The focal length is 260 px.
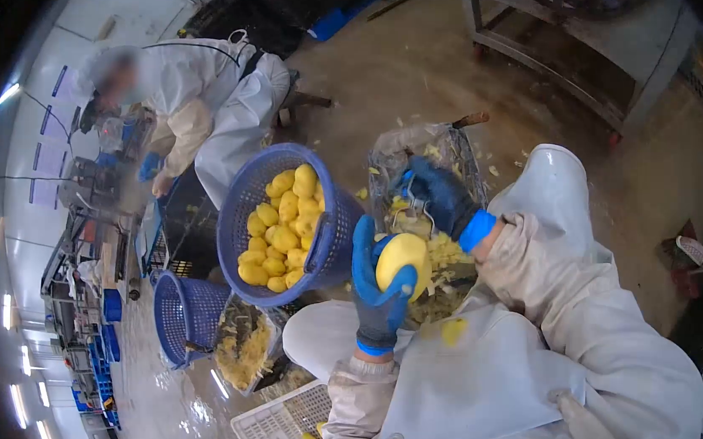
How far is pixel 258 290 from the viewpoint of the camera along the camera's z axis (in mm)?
753

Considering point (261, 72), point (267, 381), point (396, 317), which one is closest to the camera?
point (396, 317)

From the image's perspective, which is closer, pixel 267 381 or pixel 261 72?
pixel 261 72

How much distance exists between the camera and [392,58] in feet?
3.733

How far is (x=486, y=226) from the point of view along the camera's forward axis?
292mm

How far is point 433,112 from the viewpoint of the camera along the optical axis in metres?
0.970

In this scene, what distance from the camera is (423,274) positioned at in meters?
0.297

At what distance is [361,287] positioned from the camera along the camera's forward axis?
1.041ft

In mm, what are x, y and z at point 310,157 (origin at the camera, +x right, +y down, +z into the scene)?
(-107, -162, 655)

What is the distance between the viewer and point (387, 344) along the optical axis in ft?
1.009

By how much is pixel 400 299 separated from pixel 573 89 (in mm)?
1001

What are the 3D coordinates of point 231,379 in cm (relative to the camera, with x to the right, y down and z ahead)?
(-53.9, 67.5, 88.4)

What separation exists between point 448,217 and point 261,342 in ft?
3.539

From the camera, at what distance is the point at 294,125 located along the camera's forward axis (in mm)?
1237

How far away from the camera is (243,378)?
0.896 meters

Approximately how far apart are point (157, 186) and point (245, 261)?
49.4 cm

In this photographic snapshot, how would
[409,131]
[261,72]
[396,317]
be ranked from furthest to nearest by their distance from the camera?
[261,72] > [409,131] > [396,317]

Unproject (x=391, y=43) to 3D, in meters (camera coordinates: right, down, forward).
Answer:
(0.192, -0.955, 1.151)

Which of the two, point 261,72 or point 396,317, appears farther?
point 261,72

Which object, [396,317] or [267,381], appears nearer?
[396,317]

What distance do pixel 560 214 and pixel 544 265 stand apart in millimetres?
116

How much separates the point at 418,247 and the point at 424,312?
0.596m

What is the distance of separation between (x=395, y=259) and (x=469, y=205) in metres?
0.123
